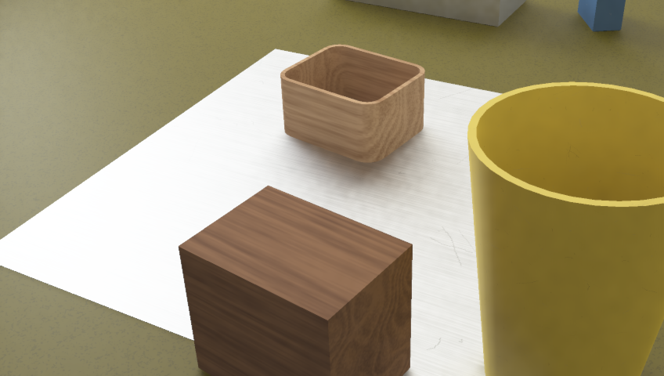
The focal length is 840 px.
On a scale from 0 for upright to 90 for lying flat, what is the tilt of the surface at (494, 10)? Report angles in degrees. 0 deg
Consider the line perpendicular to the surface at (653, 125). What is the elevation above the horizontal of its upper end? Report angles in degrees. 7 deg
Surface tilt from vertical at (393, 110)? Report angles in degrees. 0 deg
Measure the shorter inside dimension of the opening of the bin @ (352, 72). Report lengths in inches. 2.2 inches
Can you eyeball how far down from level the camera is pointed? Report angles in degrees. 33 deg
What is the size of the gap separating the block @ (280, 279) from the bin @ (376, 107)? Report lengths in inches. 5.0 inches
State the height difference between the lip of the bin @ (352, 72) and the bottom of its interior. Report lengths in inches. 1.4 inches
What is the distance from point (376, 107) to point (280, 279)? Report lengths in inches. 7.5 inches
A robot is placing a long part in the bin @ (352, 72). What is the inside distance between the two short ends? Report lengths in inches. 2.7 inches
